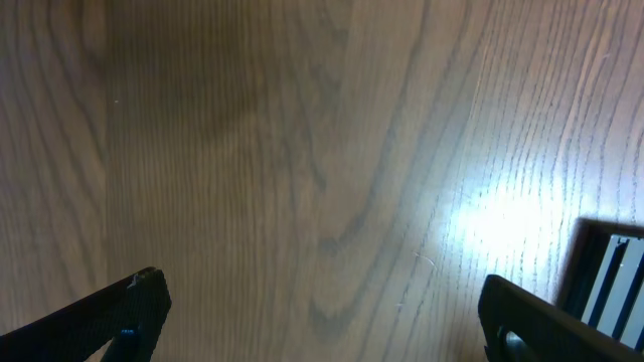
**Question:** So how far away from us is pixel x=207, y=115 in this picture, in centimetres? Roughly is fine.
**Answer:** Roughly 25 cm from the viewpoint.

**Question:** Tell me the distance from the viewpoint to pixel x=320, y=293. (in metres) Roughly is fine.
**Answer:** That's 0.27 m.

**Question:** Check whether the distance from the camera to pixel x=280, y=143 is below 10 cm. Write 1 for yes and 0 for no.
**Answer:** 0

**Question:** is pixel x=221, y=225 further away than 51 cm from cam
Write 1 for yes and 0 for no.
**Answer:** 0

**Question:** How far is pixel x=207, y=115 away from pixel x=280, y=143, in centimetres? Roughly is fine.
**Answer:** It's about 6 cm.

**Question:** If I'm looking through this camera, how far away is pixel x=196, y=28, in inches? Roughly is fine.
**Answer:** Estimated at 9 in.

